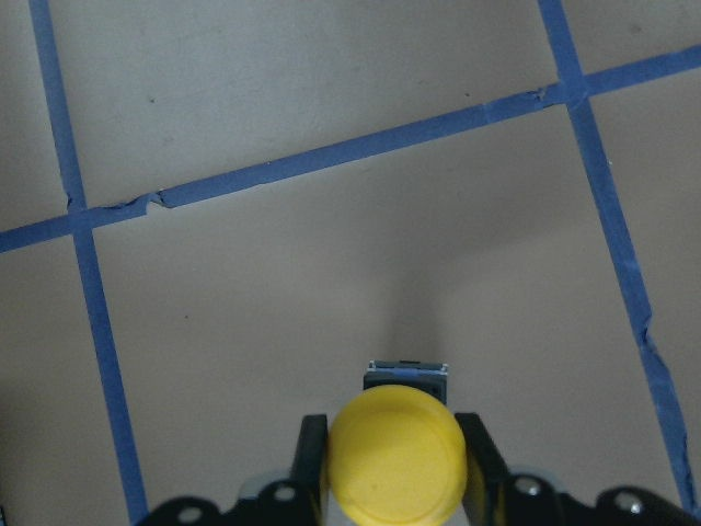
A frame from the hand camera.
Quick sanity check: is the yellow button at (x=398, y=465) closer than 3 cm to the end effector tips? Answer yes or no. yes
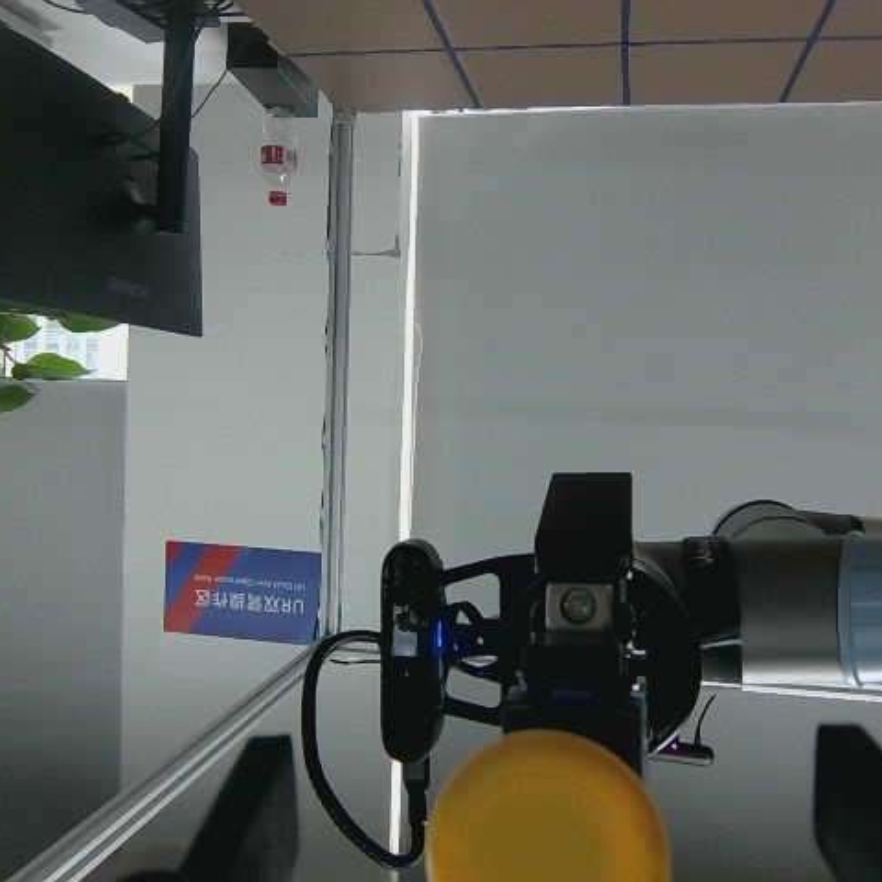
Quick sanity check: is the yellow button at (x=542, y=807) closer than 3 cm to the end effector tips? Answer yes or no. yes
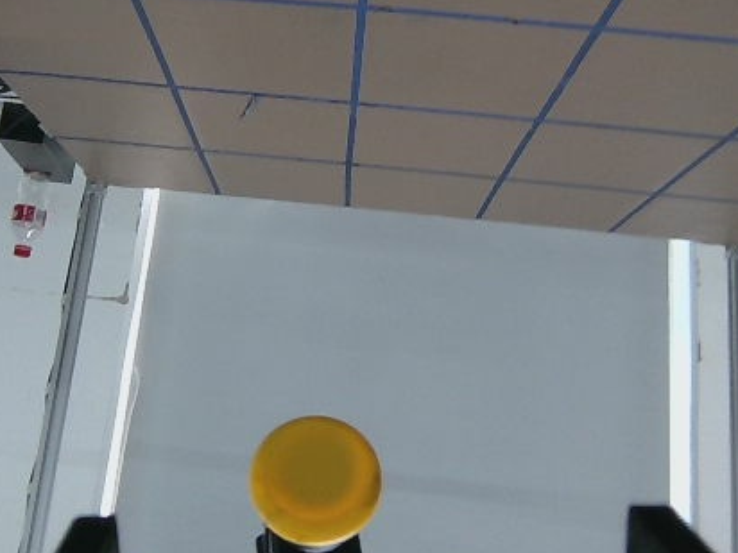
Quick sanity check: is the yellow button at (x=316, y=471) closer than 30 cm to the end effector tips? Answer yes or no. yes
